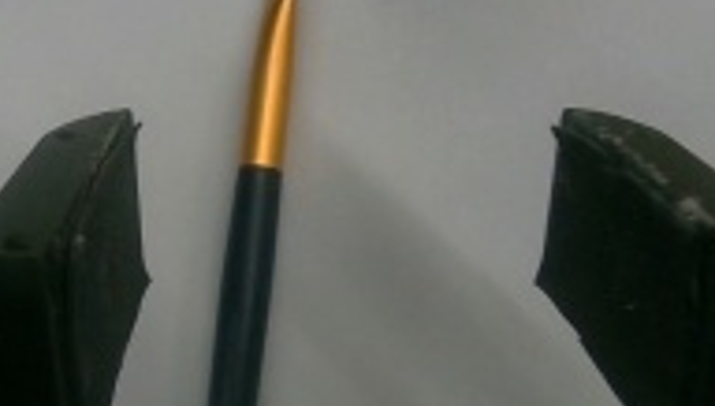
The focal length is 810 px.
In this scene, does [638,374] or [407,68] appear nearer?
[638,374]

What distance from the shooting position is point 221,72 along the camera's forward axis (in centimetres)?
13.9

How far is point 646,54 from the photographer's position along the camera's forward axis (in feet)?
0.492

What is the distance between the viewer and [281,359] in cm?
13.1

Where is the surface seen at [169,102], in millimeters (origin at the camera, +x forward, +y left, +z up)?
(137, 32, 17)

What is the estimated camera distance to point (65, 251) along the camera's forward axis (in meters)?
0.073

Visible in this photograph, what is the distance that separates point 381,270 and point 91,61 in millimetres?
61

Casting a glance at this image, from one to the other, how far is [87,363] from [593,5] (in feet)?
0.372

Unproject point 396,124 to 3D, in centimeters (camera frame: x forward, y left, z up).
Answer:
(14.1, -0.6, 1.4)

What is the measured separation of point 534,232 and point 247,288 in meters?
0.050

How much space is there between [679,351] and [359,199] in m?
0.067

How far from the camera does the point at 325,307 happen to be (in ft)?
0.438

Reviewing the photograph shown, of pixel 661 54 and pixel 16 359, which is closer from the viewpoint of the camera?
pixel 16 359

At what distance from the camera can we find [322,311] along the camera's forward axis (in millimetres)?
133

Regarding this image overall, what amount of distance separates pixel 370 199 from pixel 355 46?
0.028 meters

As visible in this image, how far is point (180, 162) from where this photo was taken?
0.443 feet

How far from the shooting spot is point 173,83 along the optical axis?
5.41 inches

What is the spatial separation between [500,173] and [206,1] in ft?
0.195

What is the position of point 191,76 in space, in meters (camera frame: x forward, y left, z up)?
(0.138, 0.029, 0.022)

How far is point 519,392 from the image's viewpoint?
0.135 metres

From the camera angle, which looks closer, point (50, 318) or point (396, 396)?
point (50, 318)
